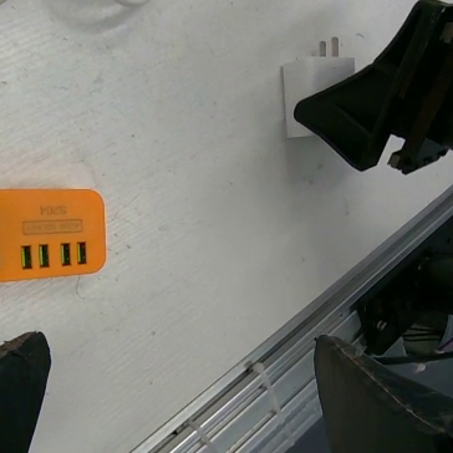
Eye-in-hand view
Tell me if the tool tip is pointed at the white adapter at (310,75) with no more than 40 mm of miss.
nope
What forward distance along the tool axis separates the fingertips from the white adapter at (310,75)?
About 10.8 in.
